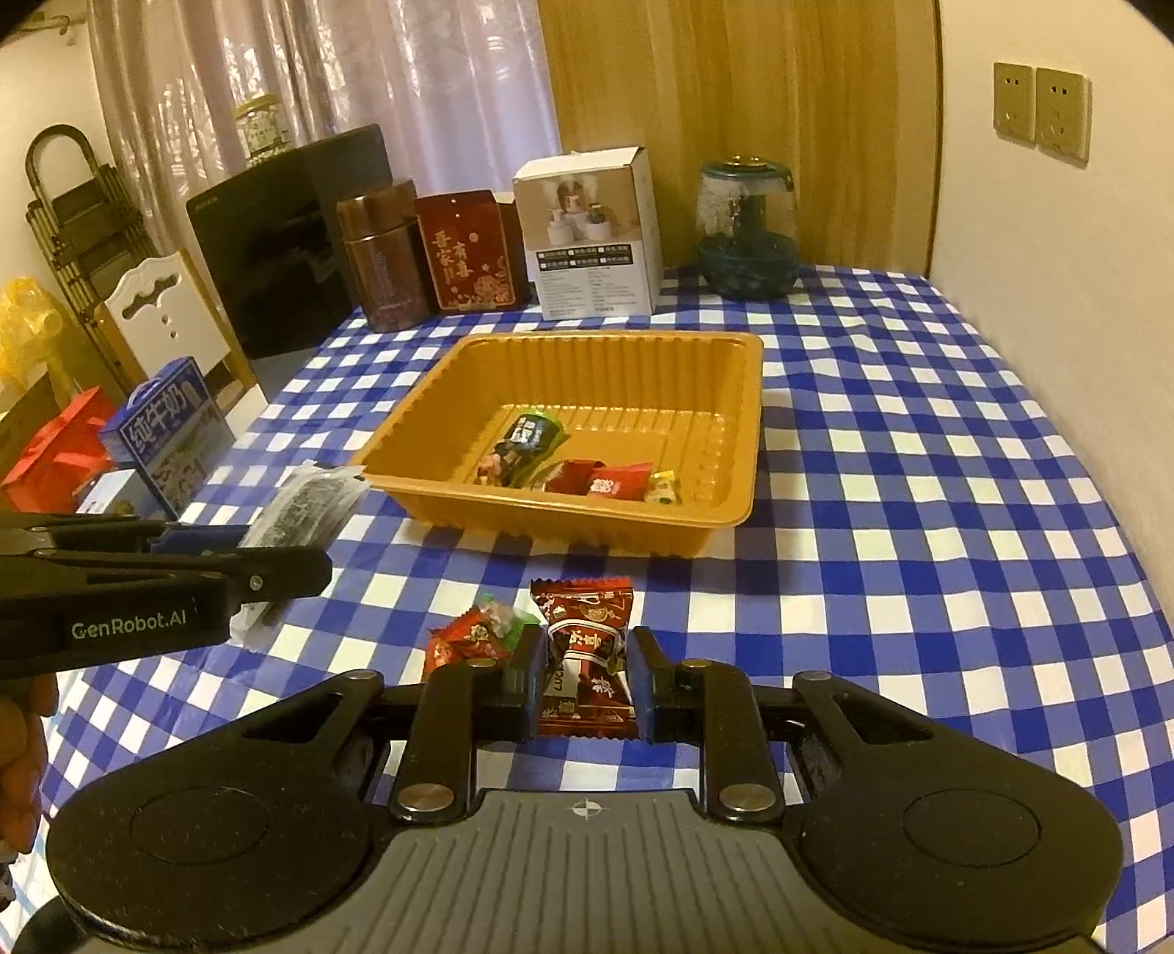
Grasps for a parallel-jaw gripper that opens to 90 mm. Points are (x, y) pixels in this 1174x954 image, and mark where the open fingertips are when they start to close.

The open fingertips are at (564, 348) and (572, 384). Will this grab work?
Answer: Yes

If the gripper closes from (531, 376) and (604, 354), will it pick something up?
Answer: No

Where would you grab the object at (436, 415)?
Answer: [[731, 431], [768, 434]]

